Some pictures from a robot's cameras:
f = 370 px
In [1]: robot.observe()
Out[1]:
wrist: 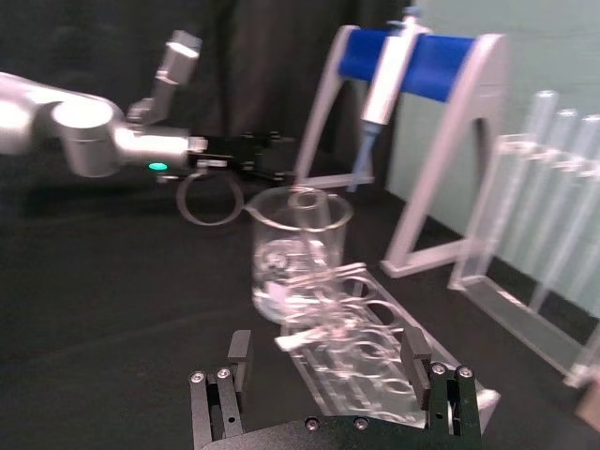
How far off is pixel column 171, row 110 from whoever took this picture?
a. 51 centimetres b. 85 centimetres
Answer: b
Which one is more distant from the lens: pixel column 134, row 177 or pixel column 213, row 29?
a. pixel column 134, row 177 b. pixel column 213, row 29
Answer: b
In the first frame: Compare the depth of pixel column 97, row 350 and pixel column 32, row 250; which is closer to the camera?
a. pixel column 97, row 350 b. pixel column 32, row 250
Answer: a
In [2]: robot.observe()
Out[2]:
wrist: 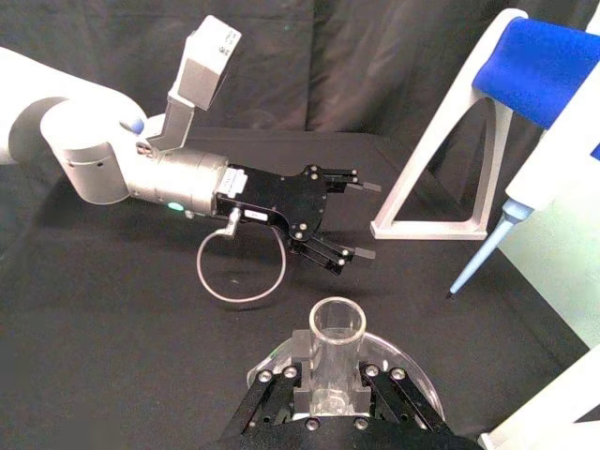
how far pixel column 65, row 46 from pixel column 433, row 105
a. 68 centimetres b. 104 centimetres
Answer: a
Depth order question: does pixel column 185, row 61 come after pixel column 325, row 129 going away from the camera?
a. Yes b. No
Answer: b
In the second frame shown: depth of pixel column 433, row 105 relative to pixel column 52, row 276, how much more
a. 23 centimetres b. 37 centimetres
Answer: b
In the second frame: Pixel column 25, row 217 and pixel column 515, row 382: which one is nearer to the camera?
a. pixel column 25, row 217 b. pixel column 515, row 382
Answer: b
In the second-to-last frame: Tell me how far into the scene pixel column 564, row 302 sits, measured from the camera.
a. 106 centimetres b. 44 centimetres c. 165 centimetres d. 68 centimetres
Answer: b
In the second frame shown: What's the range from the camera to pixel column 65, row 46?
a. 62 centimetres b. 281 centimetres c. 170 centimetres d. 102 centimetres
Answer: a
